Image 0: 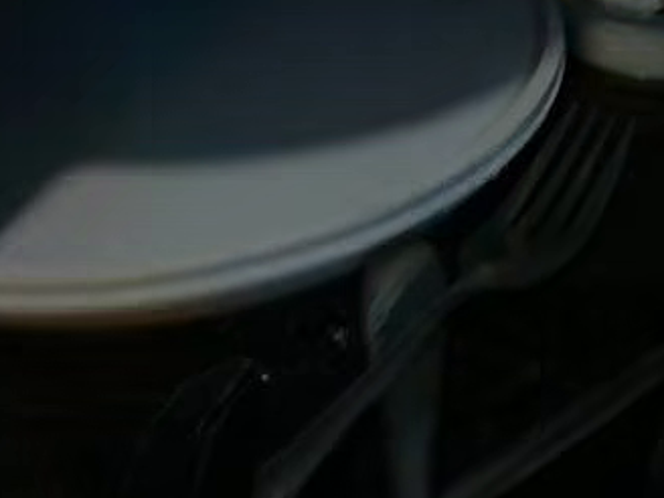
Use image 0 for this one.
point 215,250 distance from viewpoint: 175 mm.
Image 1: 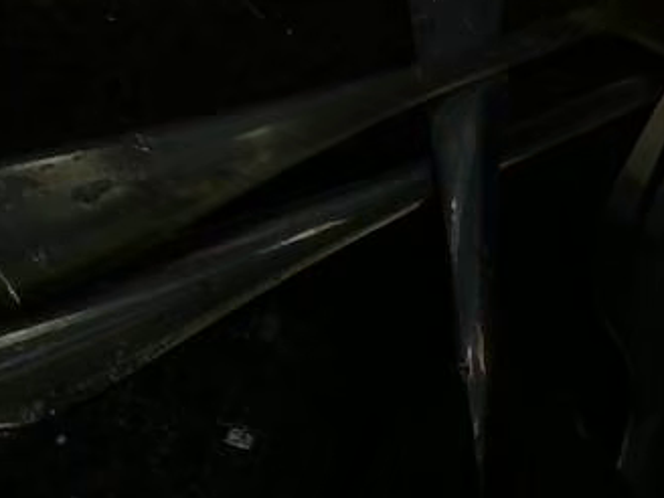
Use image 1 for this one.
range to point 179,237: 119 mm.
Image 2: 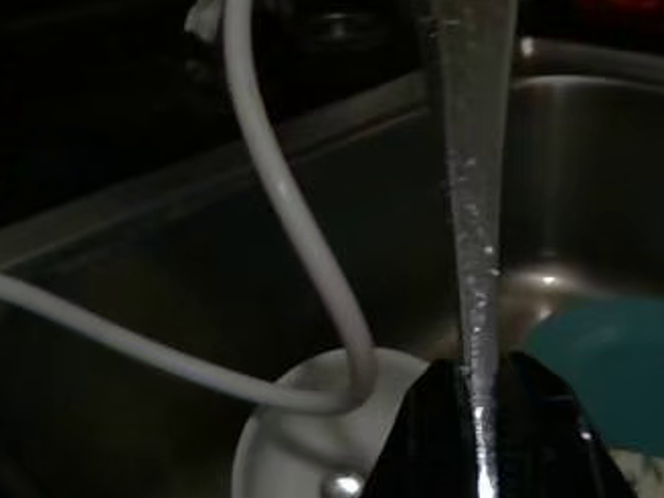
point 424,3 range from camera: 118 mm.
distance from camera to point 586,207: 574 mm.
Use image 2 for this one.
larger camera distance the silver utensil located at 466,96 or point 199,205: Point 199,205.
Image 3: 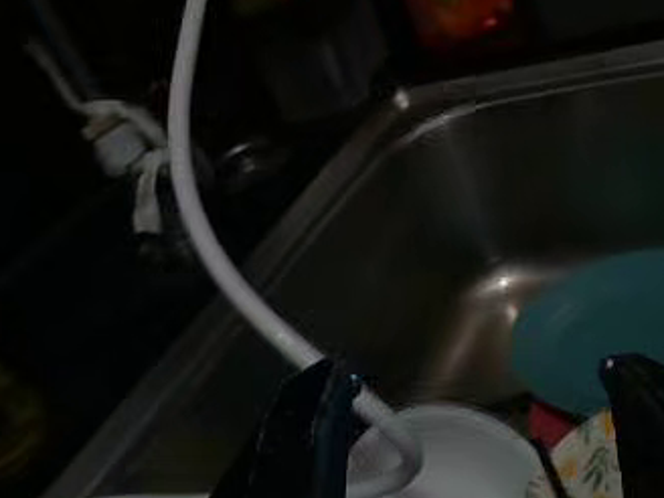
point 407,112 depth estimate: 670 mm.
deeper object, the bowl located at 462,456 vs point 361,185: Point 361,185.
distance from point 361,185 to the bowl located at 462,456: 210 mm.
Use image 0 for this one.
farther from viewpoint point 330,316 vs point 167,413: Point 330,316.
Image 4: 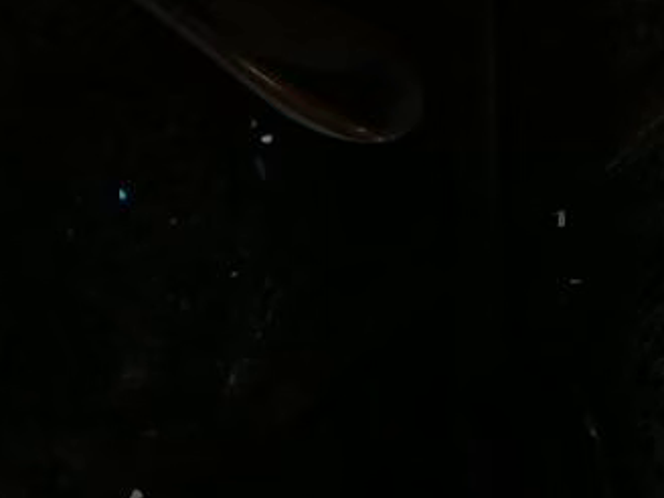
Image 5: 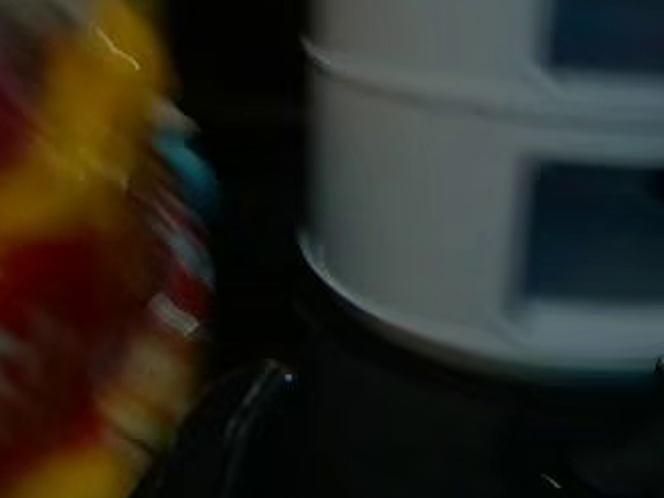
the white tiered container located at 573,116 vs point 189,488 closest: Point 189,488.
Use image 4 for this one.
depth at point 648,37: 112 mm.
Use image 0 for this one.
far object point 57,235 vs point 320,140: Point 320,140.
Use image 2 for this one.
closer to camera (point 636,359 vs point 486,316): Point 486,316.
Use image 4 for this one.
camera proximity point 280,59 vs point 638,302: Point 638,302.
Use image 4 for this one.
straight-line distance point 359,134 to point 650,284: 47 mm.
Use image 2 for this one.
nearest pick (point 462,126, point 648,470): Point 462,126.
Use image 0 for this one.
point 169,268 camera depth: 169 mm.
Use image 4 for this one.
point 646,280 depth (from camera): 110 mm.
